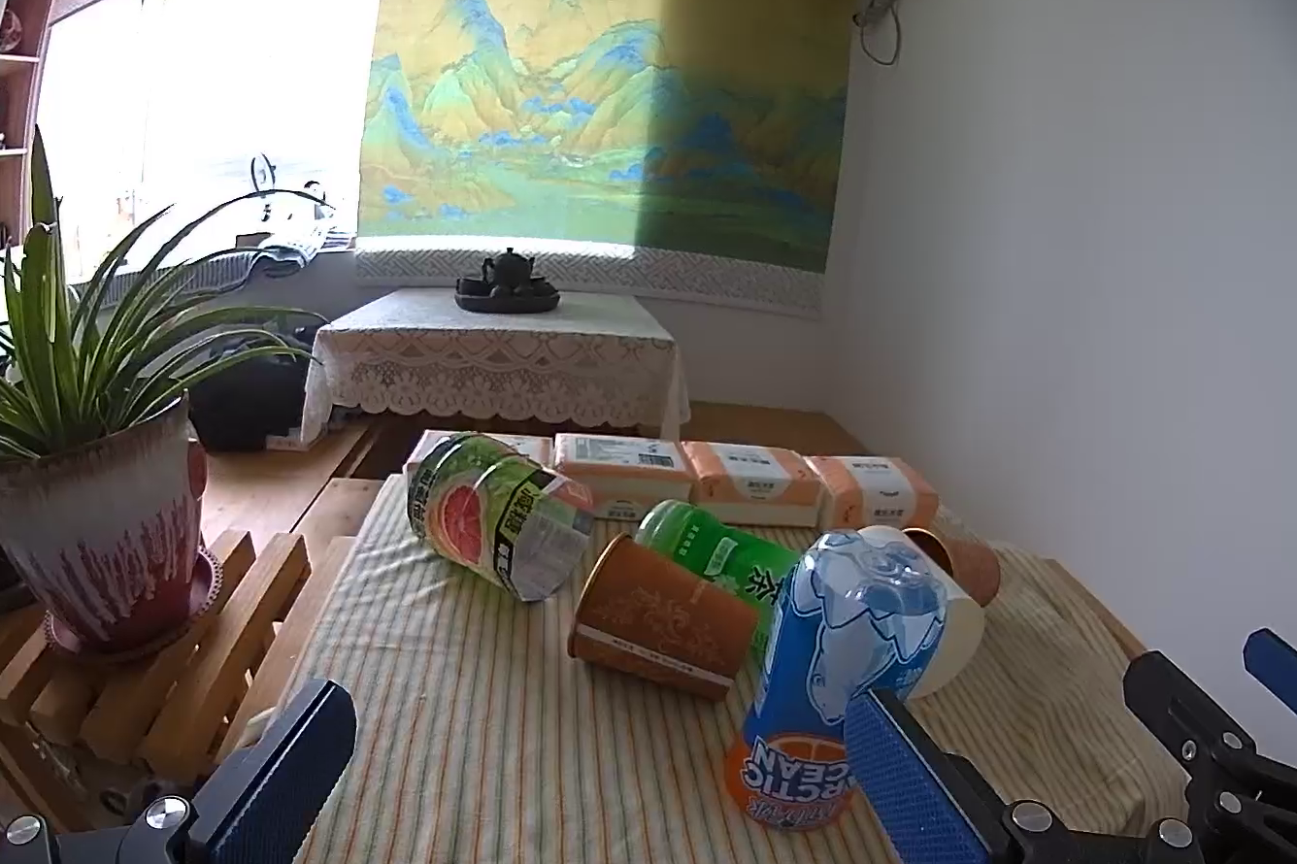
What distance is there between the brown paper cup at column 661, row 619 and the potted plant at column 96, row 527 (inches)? 12.1in
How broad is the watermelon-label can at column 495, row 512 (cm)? 7.8cm
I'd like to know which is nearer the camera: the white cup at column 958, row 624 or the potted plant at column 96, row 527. The potted plant
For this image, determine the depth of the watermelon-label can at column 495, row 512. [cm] 34.2cm
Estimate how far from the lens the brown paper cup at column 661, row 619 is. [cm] 28.5cm
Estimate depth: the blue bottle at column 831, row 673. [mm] 196mm
